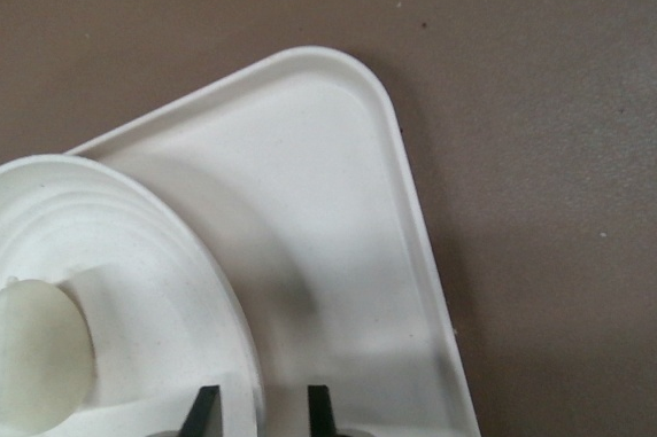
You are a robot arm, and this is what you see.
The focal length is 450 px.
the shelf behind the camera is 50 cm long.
Operator question: how far should I jog the arm left/right and up/down to center on the plate at pixel (140, 314), in inches?
=> It needs 2.2 inches left and 1.0 inches up.
With 0.92 inches more along my pointing direction, would I still be short of the plate at pixel (140, 314)?
=> Yes
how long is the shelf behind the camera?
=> the shelf is 50 cm long.
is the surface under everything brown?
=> yes, the surface is brown.
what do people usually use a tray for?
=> it's normally used for carrying food or dishes.
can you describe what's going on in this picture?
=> a round white dish with a pale, smooth, rounded item on it sits over a white tray with rounded corners. the tray is on a plain brown surface, and two dark gripper tips poke in at the bottom edge.
